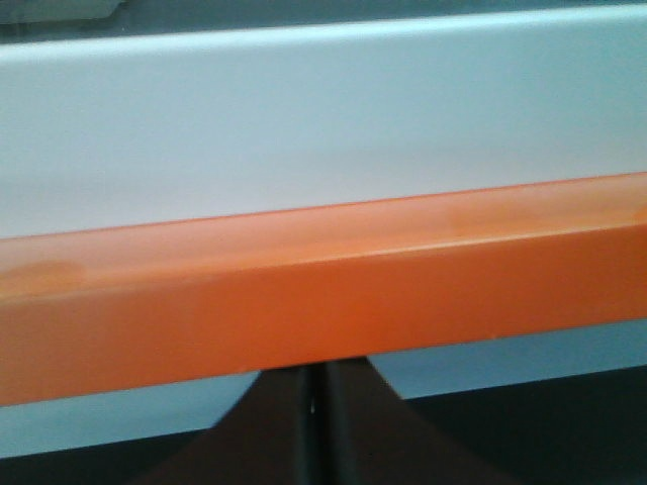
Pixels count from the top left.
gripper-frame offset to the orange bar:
right: 1 mm, up: 27 mm, back: 26 mm
